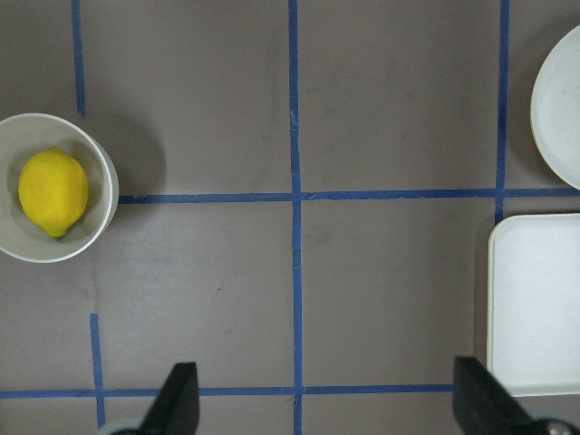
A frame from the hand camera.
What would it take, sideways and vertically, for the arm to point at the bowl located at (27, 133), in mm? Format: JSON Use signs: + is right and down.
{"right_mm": -293, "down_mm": -118}
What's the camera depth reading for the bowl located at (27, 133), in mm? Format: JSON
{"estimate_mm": 442}
